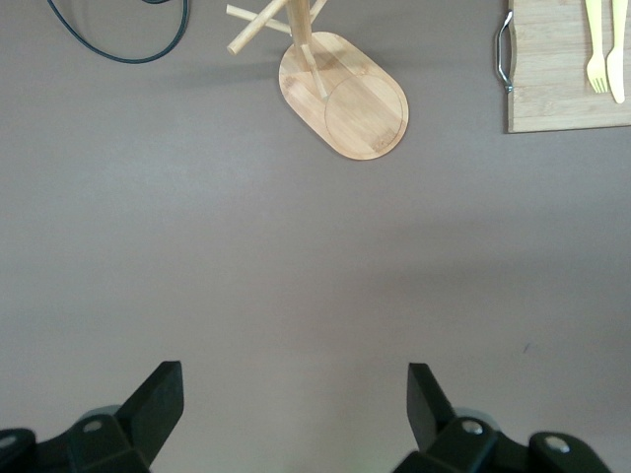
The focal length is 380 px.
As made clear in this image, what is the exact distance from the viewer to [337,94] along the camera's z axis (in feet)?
1.922

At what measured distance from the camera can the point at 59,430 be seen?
0.676 meters

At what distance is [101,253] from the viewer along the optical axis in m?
0.632

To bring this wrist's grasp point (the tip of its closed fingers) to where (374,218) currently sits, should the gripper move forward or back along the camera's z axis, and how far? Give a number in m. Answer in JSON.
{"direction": "forward", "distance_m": 0.456}

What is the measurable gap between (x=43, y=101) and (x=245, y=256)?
402 mm

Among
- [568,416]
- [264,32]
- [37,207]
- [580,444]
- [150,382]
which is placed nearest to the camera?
[580,444]

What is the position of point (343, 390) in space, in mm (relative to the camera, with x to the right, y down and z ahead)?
(43, 260, 661)

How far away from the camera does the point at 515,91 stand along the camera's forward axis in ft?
1.894

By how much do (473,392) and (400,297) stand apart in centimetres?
21.7

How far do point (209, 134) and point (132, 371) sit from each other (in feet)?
1.400

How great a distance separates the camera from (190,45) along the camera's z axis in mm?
587

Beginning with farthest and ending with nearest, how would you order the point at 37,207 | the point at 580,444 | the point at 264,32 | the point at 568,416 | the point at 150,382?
the point at 568,416, the point at 37,207, the point at 264,32, the point at 150,382, the point at 580,444

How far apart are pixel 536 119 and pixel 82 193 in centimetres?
73.0

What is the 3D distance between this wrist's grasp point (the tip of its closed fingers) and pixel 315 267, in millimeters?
468

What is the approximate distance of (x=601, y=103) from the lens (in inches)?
22.78

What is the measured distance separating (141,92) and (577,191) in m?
0.713

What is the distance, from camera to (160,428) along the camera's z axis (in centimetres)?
13.1

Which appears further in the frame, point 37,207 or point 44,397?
point 44,397

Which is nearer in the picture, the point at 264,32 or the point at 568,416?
the point at 264,32

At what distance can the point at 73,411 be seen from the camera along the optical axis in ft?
2.202

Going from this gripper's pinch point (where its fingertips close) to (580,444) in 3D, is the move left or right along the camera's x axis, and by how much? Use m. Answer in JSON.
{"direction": "right", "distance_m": 0.077}

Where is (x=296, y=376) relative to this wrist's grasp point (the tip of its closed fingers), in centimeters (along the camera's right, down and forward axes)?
(-2.8, 17.3, 49.5)

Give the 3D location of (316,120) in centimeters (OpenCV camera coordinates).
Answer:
(-0.3, -18.6, 59.2)

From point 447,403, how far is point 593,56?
66.5cm

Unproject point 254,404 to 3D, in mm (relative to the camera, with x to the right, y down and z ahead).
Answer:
(-112, 287, 666)

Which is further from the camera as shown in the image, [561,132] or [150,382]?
[561,132]

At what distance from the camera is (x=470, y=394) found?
66.0 cm
